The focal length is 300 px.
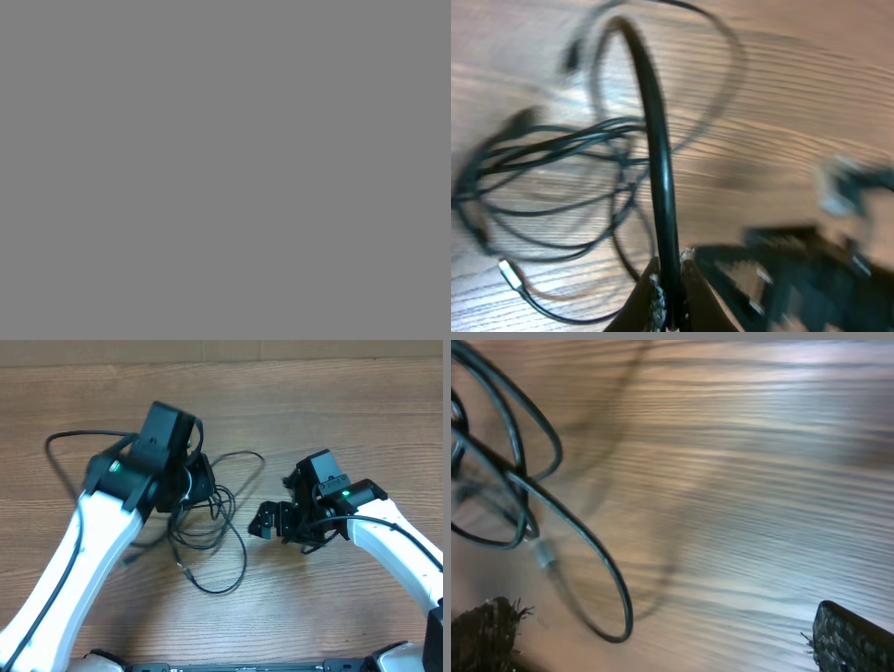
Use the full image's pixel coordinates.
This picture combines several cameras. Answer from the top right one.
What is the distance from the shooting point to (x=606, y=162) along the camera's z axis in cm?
31.0

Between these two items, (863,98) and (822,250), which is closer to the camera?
(822,250)

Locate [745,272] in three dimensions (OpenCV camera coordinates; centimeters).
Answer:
(4.9, 7.2, 20.1)

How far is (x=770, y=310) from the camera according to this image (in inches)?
7.18

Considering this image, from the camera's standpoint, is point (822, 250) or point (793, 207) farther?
point (793, 207)

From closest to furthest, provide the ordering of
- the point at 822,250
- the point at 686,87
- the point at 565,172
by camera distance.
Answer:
the point at 822,250
the point at 565,172
the point at 686,87

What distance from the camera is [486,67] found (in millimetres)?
257

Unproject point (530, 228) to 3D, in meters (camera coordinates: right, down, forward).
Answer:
(-0.136, 0.060, 0.289)

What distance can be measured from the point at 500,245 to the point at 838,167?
29.6 cm

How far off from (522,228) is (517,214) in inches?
0.61

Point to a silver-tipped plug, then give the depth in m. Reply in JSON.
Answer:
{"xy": [510, 275], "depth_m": 0.288}

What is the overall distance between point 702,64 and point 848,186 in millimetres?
206

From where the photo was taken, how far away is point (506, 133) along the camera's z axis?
0.885 feet

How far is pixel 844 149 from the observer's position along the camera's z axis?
454 mm

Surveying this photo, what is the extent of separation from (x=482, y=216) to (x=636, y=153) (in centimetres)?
15.4

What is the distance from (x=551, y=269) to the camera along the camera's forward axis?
0.993ft

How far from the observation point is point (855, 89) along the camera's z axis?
445mm

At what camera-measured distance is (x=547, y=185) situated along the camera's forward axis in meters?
0.29
